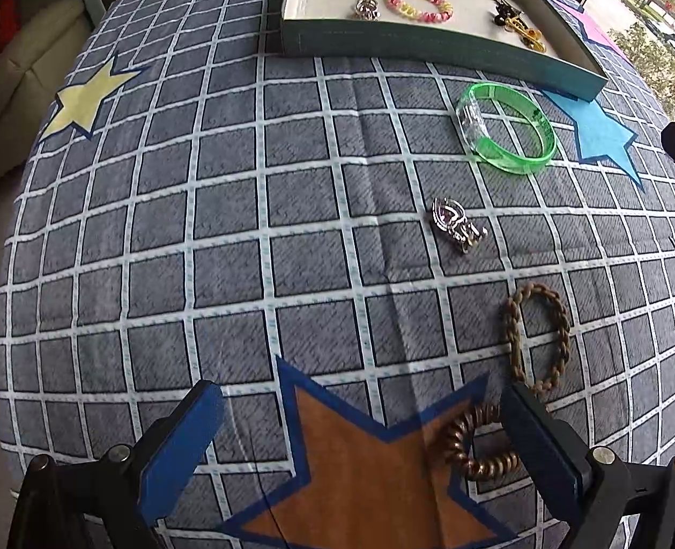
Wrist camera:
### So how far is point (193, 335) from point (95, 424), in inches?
around 3.4 in

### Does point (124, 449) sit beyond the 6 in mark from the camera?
no

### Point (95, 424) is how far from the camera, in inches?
around 5.3 in

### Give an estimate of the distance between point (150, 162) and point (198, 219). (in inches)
around 2.5 in

